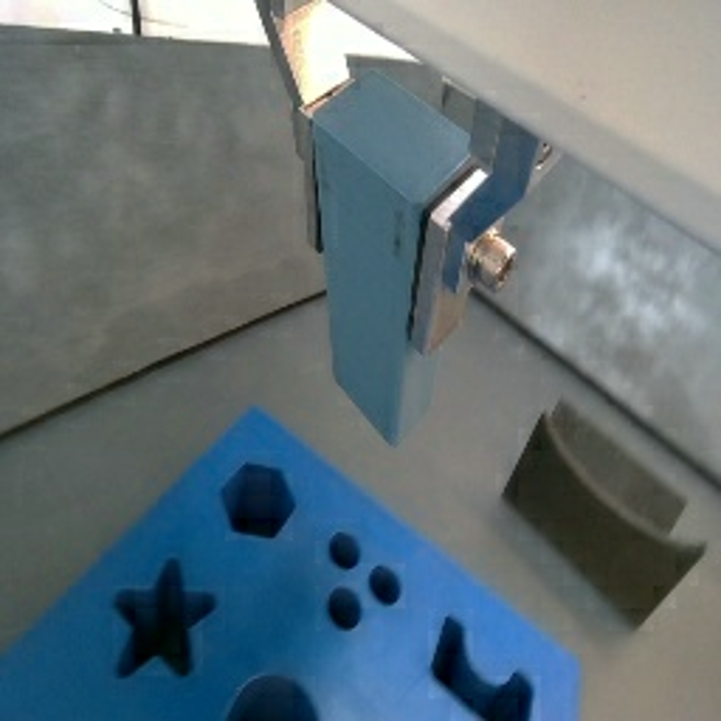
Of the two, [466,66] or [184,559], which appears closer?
[466,66]

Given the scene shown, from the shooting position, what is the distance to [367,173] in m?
0.123

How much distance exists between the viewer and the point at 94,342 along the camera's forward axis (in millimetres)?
335

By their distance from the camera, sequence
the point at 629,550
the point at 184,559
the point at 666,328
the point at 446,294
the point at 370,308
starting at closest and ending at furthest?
the point at 446,294 < the point at 370,308 < the point at 184,559 < the point at 629,550 < the point at 666,328

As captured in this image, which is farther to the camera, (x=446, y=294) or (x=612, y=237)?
(x=612, y=237)

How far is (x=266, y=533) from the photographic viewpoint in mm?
296

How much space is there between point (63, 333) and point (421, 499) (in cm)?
28.7

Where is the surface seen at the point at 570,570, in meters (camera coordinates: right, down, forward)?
(0.173, 0.123, 0.348)

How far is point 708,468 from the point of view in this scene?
468mm

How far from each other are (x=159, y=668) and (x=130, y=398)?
0.197m

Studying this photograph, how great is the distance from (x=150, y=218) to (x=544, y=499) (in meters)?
0.370

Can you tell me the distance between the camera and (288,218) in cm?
47.2

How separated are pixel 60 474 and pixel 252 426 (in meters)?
0.131

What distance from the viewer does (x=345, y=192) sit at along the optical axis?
0.441ft

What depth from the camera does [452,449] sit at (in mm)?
402

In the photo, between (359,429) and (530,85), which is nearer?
(530,85)

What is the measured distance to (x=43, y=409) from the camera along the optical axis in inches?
12.22

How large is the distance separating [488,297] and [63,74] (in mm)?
489

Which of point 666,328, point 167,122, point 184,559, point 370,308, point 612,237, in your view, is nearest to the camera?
point 370,308

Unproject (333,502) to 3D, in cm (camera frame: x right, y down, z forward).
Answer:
(-1.1, 6.3, 26.8)

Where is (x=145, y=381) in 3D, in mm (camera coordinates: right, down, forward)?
(-170, 11, 361)

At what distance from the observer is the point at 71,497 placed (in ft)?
0.930

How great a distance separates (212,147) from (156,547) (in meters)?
0.296
